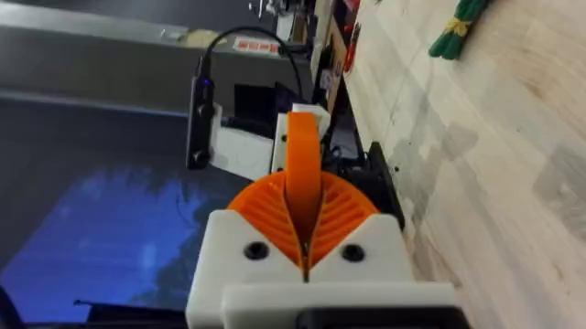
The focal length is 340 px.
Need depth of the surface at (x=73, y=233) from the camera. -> 2407 millimeters
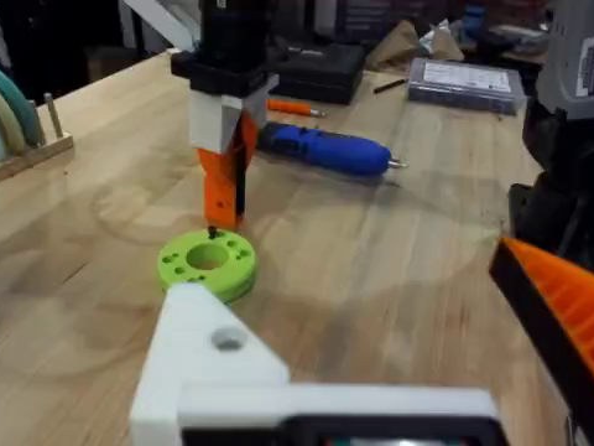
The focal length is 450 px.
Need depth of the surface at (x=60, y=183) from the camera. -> 519 millimeters
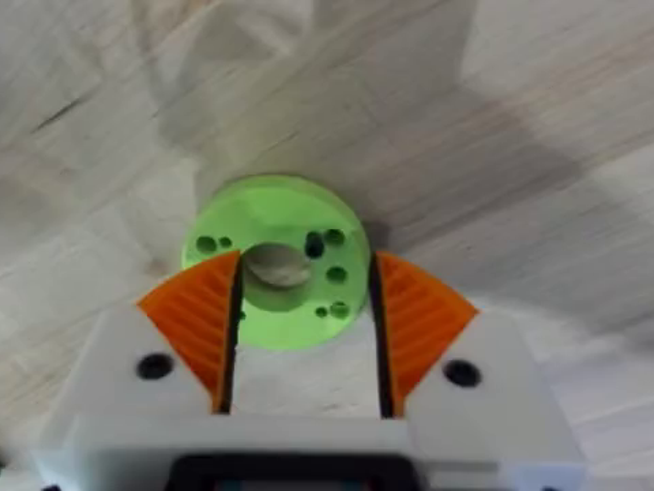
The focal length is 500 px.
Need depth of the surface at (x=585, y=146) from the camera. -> 210 millimeters
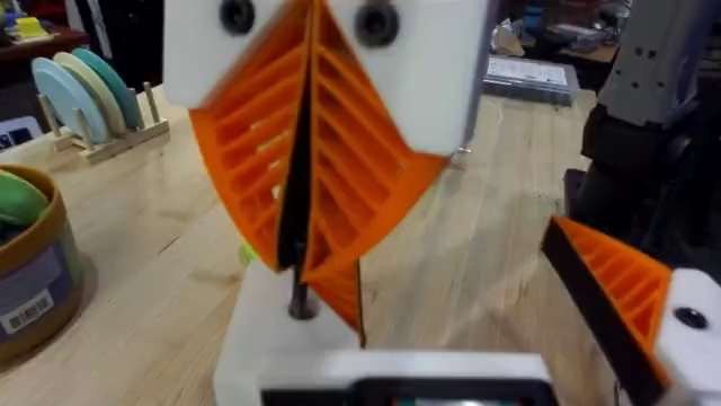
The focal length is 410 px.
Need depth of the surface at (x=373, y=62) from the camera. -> 113 millimeters
